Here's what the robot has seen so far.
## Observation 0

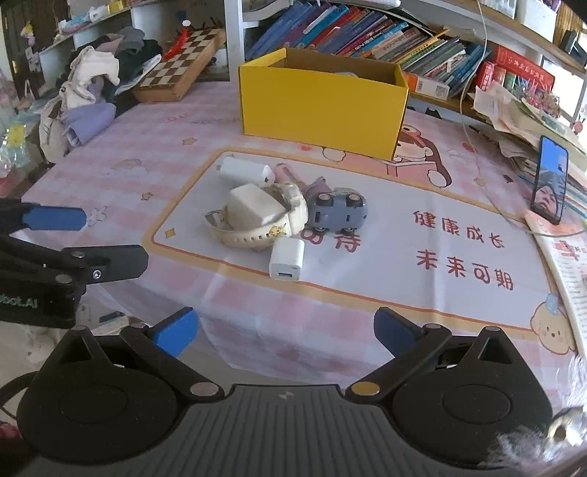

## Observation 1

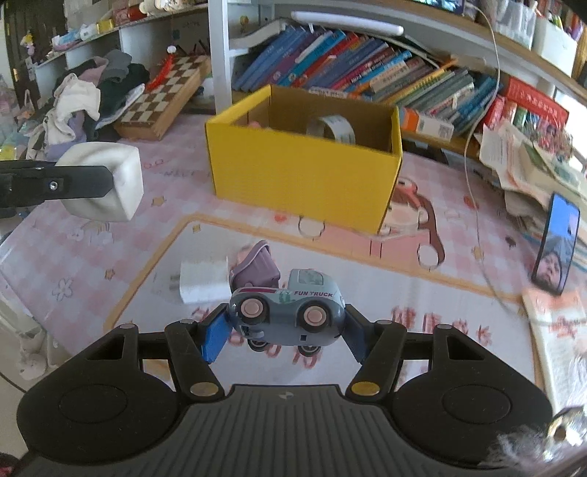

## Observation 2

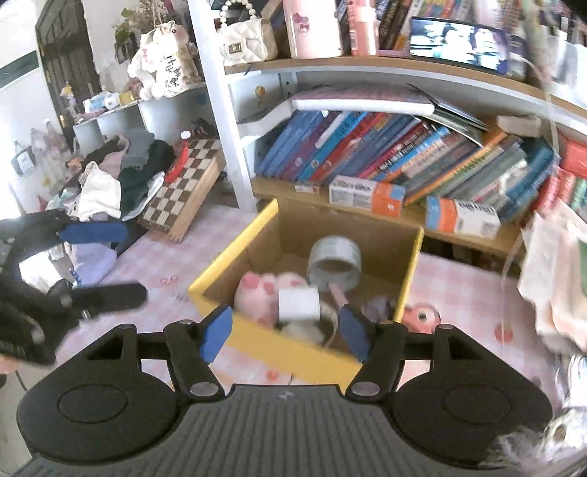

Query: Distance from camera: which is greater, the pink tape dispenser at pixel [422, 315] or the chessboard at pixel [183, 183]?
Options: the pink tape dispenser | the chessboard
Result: the chessboard
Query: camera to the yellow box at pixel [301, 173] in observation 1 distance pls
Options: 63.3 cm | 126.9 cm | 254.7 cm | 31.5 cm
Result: 31.5 cm
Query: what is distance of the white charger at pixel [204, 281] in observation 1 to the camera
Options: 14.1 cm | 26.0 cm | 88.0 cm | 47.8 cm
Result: 26.0 cm
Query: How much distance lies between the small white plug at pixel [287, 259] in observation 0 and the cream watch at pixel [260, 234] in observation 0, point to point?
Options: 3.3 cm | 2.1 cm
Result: 3.3 cm
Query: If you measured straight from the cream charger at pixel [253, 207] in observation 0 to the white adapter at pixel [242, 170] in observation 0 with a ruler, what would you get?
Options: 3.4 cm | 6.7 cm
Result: 6.7 cm
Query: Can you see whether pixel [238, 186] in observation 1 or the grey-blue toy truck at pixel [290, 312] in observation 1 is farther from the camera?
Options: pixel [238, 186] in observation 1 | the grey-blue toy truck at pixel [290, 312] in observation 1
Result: pixel [238, 186] in observation 1
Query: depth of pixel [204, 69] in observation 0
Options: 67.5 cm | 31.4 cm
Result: 67.5 cm
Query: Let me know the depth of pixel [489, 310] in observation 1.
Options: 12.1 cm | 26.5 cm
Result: 26.5 cm
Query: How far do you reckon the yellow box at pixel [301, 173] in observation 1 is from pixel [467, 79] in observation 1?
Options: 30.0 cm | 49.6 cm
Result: 49.6 cm
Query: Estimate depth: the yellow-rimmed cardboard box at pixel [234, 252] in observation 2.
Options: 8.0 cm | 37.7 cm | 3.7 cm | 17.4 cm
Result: 37.7 cm
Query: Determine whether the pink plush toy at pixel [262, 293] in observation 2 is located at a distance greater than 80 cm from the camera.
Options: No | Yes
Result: No
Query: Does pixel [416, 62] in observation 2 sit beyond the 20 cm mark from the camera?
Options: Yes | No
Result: Yes
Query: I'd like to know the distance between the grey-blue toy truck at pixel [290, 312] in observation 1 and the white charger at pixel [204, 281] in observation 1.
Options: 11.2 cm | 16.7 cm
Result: 16.7 cm
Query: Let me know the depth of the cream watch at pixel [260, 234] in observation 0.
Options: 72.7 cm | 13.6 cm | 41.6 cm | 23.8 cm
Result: 23.8 cm
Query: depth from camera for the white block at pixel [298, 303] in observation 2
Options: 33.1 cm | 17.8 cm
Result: 33.1 cm
